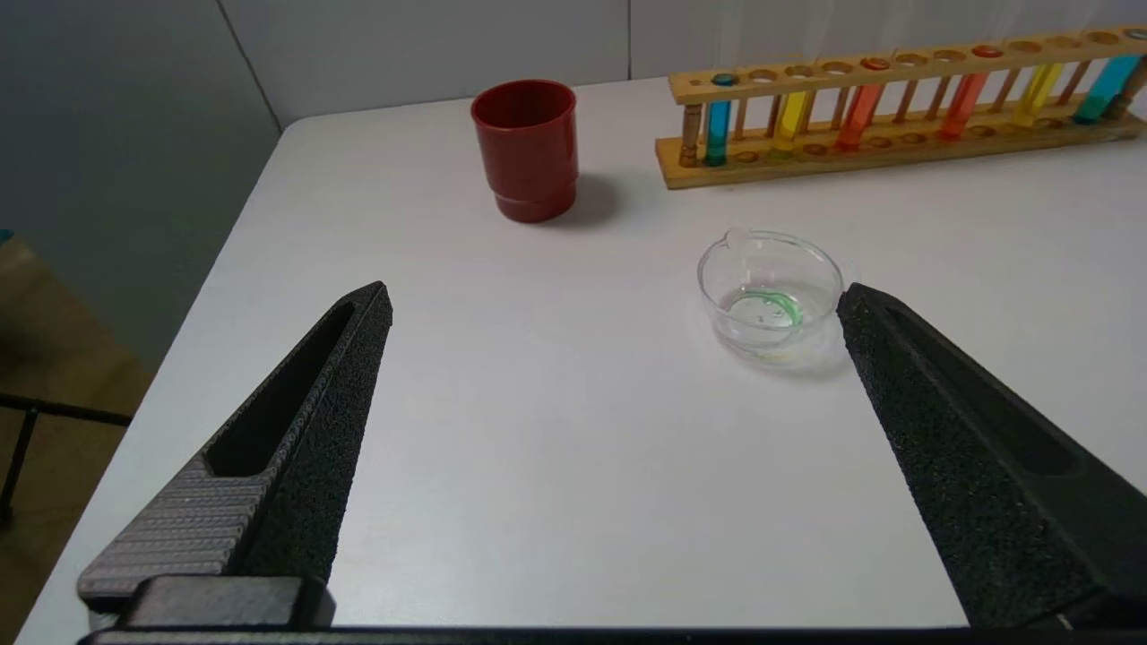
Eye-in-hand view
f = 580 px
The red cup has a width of 7.3 centimeters.
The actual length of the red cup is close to 11.4 centimeters.
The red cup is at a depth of 48.4 centimeters.
